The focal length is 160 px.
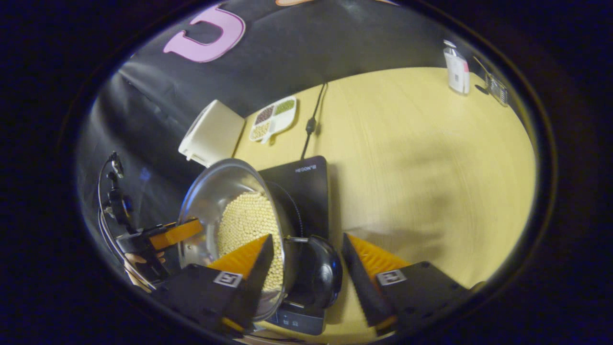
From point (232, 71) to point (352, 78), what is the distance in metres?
0.369

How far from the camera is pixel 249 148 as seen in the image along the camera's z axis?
17.03 inches

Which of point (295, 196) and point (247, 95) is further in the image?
point (247, 95)

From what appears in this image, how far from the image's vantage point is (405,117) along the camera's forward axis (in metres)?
0.232

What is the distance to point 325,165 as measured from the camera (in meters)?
0.213

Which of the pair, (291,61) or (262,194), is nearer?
(262,194)

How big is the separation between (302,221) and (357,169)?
0.425 feet

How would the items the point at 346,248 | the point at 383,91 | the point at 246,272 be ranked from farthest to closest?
the point at 383,91, the point at 346,248, the point at 246,272

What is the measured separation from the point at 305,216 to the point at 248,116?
1.753 feet

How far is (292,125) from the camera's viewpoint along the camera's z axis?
0.377 meters

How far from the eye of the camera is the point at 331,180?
260 mm

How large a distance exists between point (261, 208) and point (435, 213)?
25.1 centimetres

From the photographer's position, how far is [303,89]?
434mm

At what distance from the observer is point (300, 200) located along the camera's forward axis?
0.673 ft

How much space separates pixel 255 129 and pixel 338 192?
0.340 m

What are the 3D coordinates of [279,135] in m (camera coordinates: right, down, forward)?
(-0.071, -0.120, 0.385)

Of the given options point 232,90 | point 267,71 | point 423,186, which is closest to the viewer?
point 423,186

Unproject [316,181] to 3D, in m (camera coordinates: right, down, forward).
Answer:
(0.013, 0.008, 0.207)

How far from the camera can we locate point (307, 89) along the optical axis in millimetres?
431

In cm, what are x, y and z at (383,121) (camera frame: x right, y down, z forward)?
(14.8, -12.1, 25.5)

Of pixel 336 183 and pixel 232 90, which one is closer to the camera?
pixel 336 183

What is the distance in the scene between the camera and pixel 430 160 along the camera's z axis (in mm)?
183

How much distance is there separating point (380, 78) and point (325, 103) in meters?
0.187
